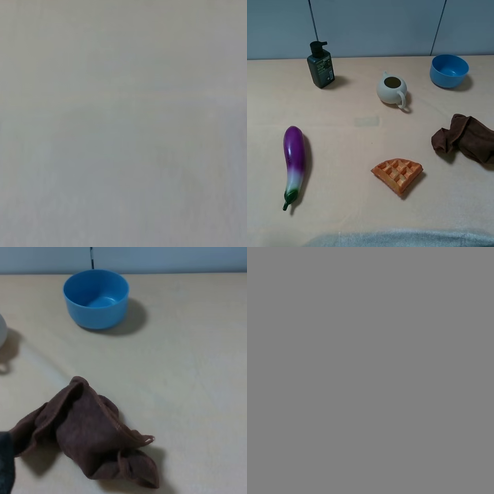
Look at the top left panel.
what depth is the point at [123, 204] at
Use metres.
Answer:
Looks like 0.371 m.
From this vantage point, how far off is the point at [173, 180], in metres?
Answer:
Approximately 0.382 m.
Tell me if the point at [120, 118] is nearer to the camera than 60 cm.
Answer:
yes
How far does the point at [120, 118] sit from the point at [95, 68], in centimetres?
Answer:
Around 6.1 cm, point to point.
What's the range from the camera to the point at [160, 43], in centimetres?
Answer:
Estimated at 45.8 cm.
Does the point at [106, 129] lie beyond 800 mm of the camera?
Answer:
no
